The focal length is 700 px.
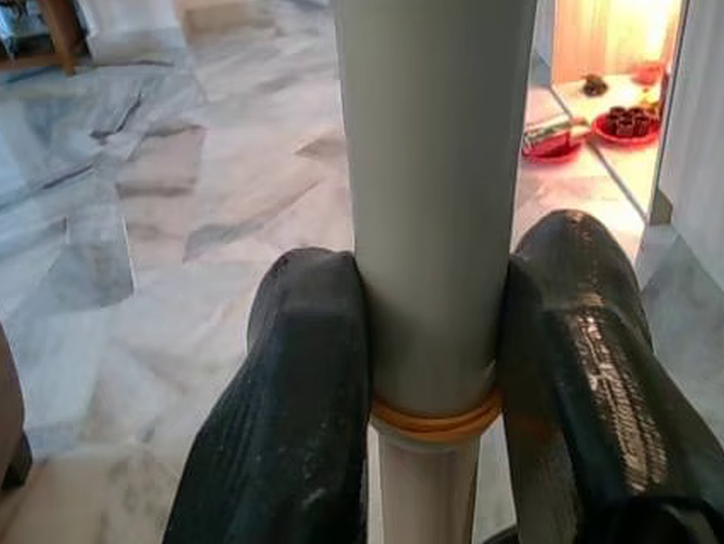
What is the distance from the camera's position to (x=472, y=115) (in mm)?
73

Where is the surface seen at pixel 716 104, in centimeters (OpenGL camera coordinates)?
(52.5, 24.7, -100.0)

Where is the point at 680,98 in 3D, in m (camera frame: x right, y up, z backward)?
(0.519, 0.283, -1.102)

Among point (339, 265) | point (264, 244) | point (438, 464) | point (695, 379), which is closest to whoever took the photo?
point (339, 265)

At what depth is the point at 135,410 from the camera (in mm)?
1098

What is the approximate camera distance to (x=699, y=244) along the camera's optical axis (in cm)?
115.1

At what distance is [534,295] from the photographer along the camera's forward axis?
8.7cm

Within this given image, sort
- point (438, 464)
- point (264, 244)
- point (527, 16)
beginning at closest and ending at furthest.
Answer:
1. point (527, 16)
2. point (438, 464)
3. point (264, 244)

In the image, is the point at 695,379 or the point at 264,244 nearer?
the point at 695,379

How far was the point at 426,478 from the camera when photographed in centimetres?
11.5

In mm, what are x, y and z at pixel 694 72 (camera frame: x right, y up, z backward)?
(515, 309, -1046)

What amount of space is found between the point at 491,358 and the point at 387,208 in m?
0.030

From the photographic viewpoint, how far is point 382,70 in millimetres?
71

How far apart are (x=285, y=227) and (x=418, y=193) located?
1366 millimetres

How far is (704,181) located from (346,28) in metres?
1.146

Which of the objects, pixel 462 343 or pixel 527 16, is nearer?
pixel 527 16

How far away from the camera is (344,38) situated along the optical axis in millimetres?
74

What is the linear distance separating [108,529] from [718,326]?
0.947m

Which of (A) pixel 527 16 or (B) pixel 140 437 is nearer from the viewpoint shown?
(A) pixel 527 16

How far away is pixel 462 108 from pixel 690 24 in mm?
1140

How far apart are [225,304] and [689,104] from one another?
0.856m

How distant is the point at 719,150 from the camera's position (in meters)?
1.012

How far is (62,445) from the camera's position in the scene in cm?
106.1
